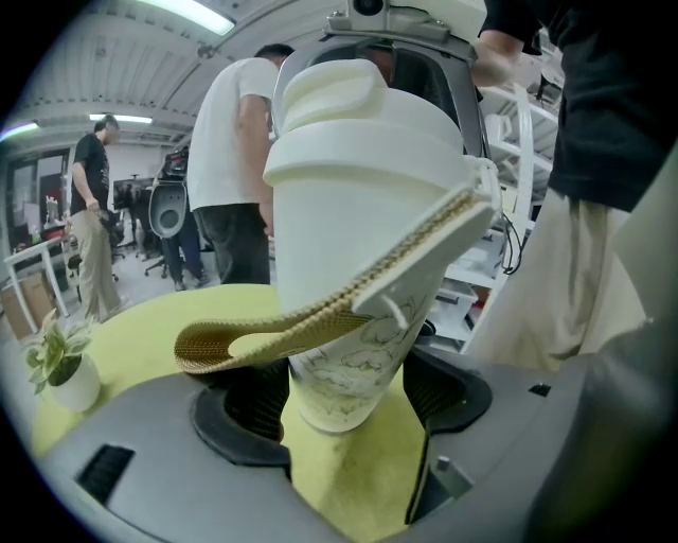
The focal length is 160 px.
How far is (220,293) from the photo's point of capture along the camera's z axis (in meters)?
0.27

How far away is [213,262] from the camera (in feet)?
5.81

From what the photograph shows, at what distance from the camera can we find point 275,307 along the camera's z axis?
10.52 inches

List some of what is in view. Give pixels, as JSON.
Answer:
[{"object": "tan woven strap", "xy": [318, 314]}, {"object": "white bottle", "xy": [354, 245]}]

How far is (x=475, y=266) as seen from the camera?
0.94m

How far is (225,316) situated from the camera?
0.716 feet

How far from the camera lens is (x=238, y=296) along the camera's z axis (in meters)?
0.27

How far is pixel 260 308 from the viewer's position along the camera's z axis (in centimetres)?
25.7

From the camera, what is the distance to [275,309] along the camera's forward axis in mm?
263
